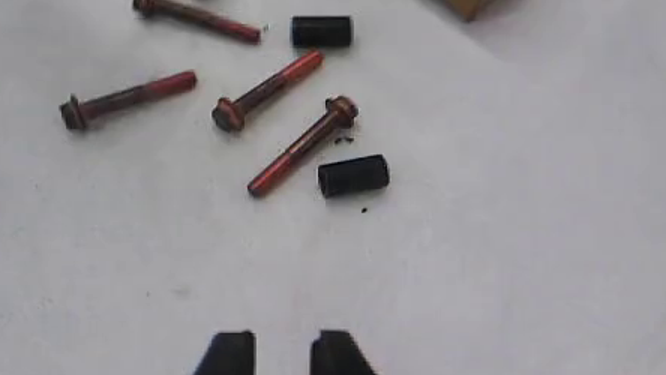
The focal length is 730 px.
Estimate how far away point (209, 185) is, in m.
0.384
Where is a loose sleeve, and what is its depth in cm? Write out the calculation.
Location: (353, 176)
Opposite edges: (318, 183), (388, 170)
Size in the image = √((388 − 318)² + (183 − 170)²) = 71 px
Physical size ≈ 3.8 cm
Depth = focal length × physical size ÷ size in the image = 730 × 3.8 ÷ 71 = 39.1 cm
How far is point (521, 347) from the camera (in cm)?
35.9
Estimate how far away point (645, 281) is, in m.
0.377
